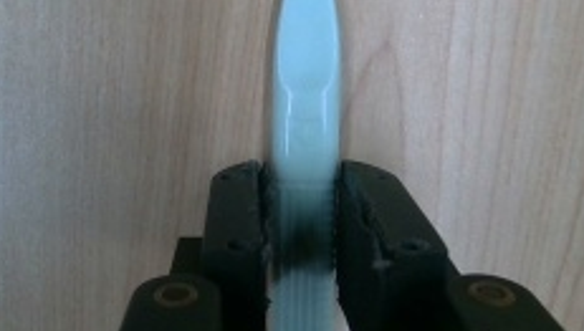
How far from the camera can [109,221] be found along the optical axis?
0.350 ft

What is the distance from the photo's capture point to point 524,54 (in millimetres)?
107

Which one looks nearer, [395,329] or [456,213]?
[395,329]

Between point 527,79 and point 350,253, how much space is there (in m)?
0.05

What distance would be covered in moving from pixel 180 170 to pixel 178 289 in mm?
41

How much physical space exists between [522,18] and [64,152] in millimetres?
90

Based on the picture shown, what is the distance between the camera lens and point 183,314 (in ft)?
0.21

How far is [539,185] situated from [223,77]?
0.07 meters

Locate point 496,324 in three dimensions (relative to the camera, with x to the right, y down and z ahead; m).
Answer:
(0.024, 0.018, 0.065)

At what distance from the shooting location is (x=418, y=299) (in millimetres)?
73

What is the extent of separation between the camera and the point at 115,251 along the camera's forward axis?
4.25 inches

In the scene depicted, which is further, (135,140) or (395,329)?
(135,140)

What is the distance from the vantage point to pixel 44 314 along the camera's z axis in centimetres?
11.0

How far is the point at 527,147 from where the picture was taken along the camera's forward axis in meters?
0.11

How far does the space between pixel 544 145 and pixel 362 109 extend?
37mm

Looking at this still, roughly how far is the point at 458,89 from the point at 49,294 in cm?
9.1

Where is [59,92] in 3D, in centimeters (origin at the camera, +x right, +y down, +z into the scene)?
(-4.4, -1.4, 10.0)

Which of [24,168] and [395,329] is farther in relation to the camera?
[24,168]

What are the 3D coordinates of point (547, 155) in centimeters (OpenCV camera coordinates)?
(5.0, -0.2, 11.2)

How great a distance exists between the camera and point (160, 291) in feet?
0.22

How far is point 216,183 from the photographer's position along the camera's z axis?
95 millimetres
